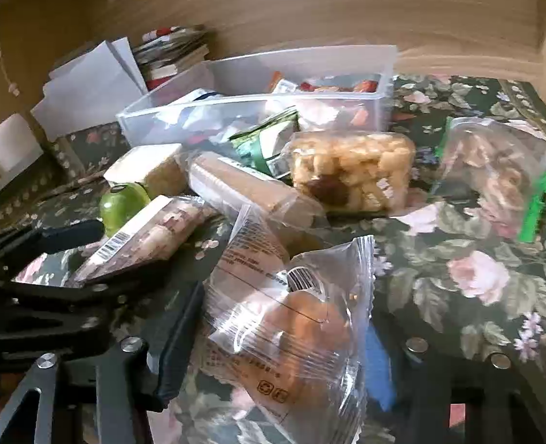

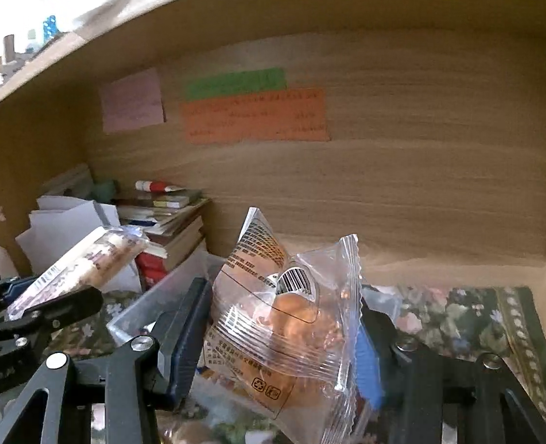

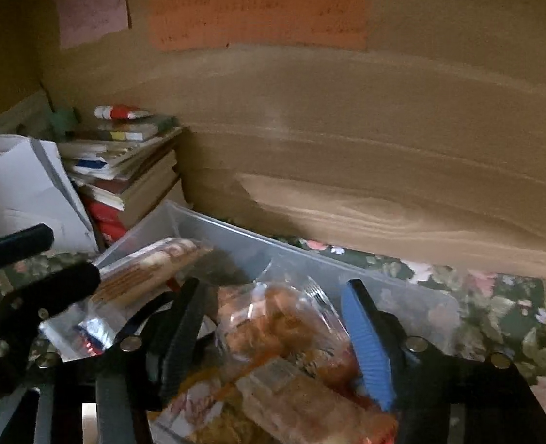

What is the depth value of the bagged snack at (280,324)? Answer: 196 millimetres.
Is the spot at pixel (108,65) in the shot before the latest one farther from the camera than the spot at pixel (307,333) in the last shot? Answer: Yes.
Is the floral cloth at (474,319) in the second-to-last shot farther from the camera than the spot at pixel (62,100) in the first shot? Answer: No.
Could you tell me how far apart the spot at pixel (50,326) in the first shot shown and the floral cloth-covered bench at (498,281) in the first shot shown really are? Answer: 207 millimetres.
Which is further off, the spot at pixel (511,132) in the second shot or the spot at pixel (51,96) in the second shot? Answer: The spot at pixel (51,96) in the second shot.
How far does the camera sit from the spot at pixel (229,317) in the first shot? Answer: 106 millimetres.
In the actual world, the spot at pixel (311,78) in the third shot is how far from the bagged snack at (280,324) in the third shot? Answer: 192 millimetres.
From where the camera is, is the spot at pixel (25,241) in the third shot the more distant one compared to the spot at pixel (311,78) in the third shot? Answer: No.
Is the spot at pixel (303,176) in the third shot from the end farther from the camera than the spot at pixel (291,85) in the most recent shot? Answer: No.
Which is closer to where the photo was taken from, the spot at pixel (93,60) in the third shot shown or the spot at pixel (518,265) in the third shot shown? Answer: The spot at pixel (518,265) in the third shot shown.
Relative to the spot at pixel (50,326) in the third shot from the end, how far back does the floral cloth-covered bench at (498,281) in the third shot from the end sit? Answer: 23 millimetres.
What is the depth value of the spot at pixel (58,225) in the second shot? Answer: 371 millimetres.
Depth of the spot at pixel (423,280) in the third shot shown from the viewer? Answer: 262 millimetres.
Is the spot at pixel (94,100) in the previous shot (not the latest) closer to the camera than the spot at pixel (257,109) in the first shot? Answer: No.
